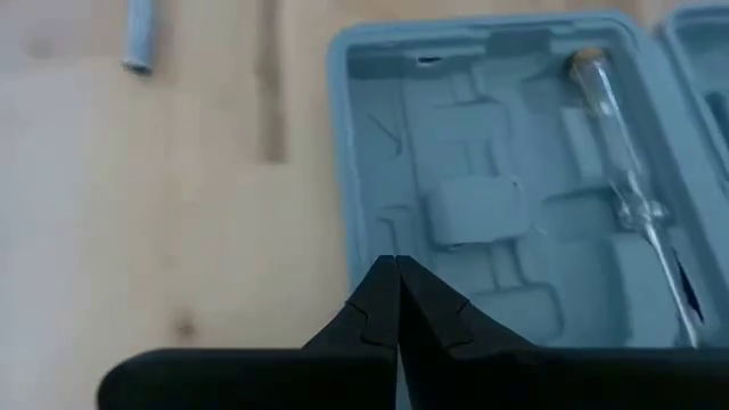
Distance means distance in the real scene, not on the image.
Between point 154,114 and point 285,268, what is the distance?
0.08 meters

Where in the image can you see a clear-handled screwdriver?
[621,171]

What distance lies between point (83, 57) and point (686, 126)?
9.35 inches

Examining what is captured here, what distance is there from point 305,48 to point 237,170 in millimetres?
62

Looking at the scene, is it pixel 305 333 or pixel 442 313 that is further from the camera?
pixel 305 333

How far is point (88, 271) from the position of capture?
12.9cm

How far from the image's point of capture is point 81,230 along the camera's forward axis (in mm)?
133

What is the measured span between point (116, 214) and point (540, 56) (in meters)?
0.18

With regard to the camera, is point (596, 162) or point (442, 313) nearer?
point (442, 313)

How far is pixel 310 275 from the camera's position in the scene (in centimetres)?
13.2

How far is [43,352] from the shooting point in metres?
0.12

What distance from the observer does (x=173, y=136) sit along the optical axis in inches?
5.72

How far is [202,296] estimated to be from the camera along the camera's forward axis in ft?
0.42

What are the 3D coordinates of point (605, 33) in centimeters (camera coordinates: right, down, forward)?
(9.4, -6.9, 14.4)

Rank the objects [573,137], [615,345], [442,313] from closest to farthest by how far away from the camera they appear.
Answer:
[442,313] < [615,345] < [573,137]

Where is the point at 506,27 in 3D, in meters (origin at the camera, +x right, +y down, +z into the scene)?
(0.053, -0.069, 0.141)

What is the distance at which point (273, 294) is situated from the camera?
0.13m

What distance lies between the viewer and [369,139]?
0.14 m
